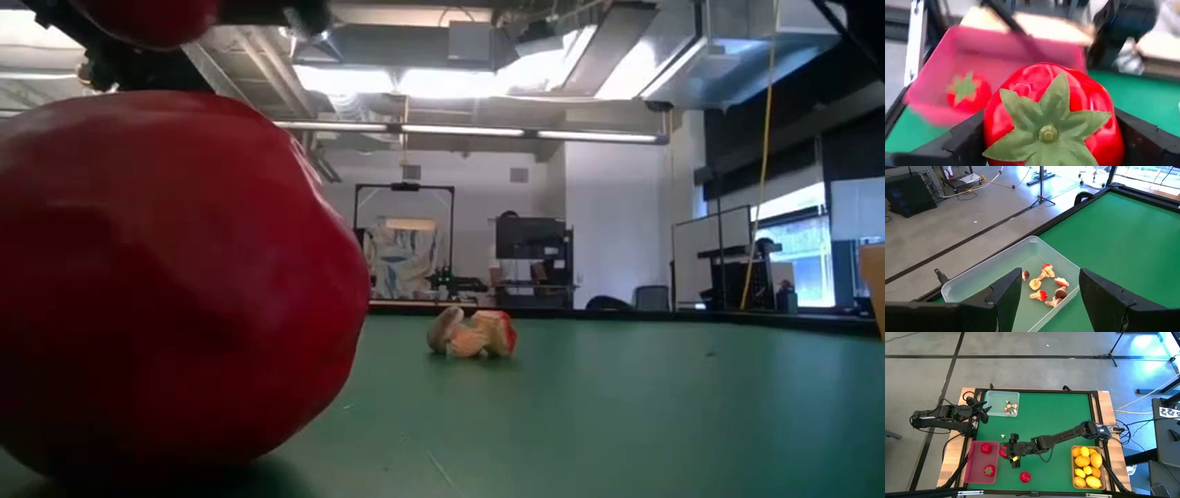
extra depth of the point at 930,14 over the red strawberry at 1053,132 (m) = 0.255
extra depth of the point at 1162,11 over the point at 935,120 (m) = 2.353
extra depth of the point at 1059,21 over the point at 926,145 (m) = 0.456
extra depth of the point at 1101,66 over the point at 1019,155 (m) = 0.331
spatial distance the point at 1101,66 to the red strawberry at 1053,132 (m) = 0.363
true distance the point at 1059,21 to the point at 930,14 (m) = 0.327
